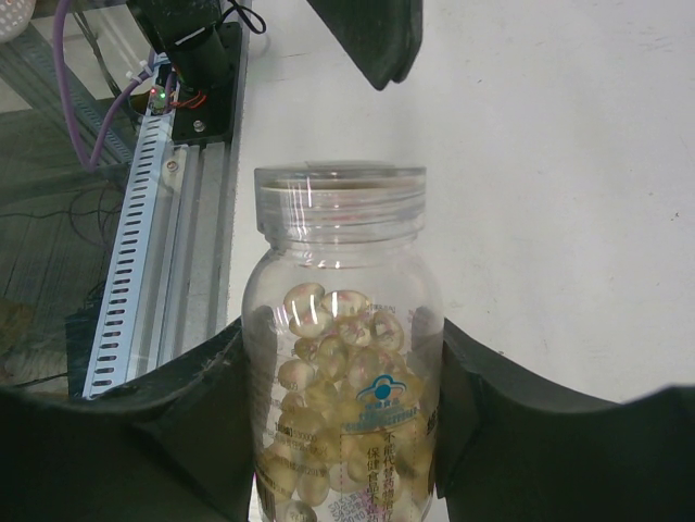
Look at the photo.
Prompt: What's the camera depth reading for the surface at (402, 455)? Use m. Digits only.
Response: 0.096

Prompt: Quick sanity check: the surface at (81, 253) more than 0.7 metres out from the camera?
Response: yes

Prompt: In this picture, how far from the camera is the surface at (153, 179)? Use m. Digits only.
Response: 0.462

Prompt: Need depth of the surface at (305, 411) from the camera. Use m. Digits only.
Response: 0.090

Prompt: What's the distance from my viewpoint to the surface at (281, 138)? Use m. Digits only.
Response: 0.463

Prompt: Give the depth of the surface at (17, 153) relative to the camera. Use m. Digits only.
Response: 1.183

